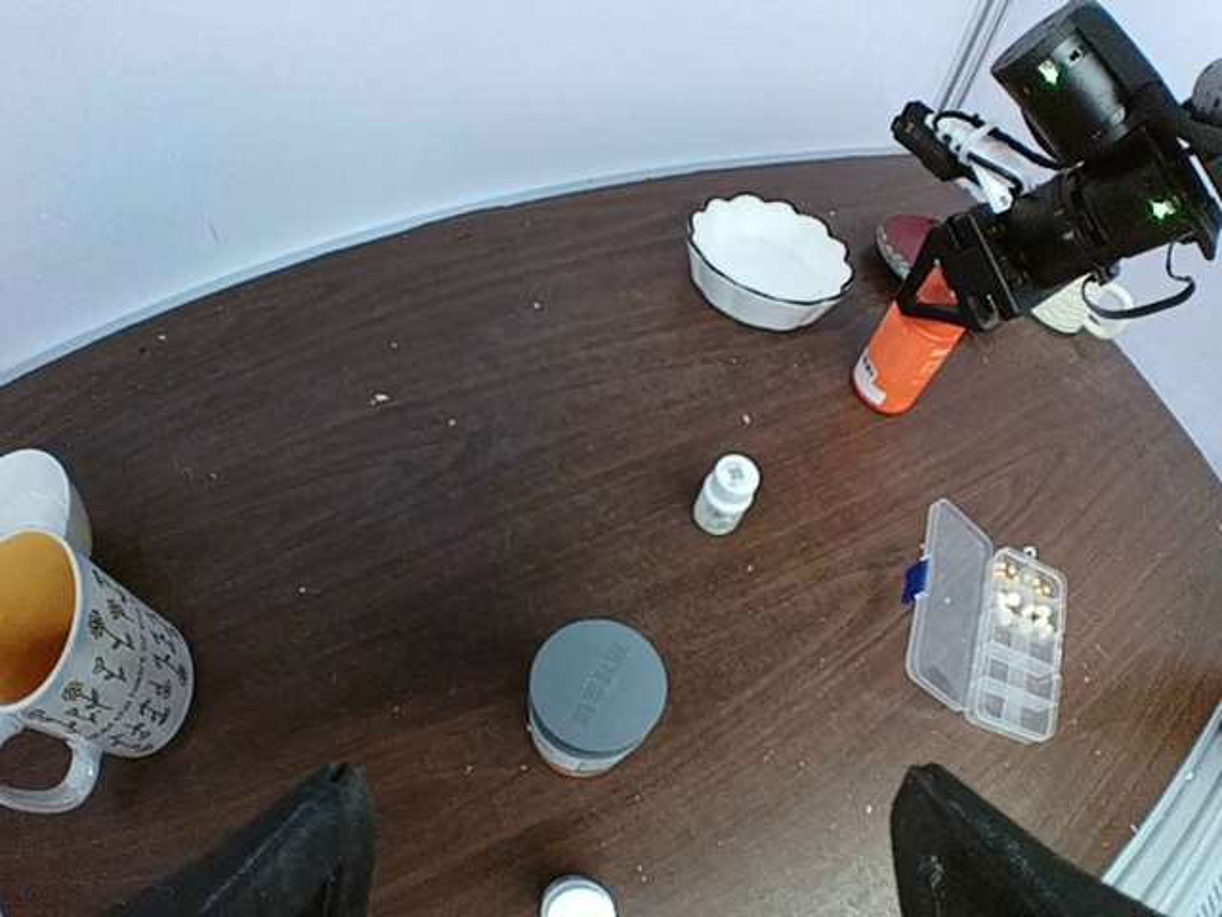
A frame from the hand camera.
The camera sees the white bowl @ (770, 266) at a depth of 0.527 metres.
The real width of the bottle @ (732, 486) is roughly 0.030 metres.
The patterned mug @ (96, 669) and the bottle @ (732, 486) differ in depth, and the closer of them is the patterned mug.
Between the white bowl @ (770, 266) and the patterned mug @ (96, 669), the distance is 0.547 metres.
